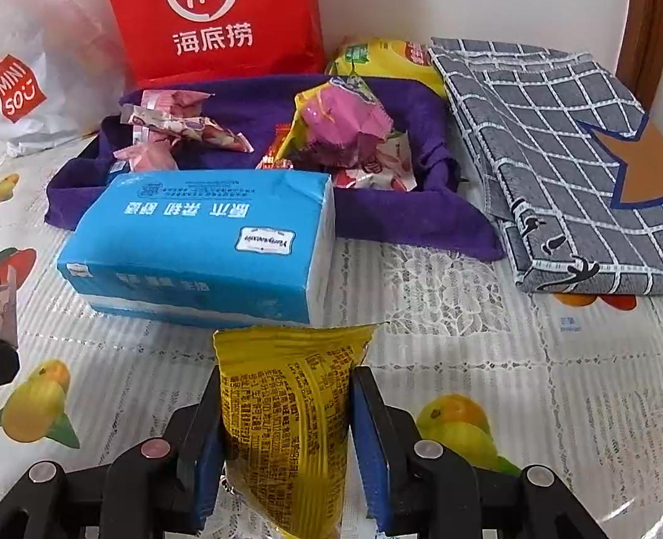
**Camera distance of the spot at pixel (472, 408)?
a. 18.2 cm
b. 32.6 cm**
a

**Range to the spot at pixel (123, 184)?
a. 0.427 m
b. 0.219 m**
b

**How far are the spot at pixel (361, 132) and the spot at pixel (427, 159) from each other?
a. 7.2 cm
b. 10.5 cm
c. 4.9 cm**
a

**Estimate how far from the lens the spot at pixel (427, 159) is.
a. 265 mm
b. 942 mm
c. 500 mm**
a

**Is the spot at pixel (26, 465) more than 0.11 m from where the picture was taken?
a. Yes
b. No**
a

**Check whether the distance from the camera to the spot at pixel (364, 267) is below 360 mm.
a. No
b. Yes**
b

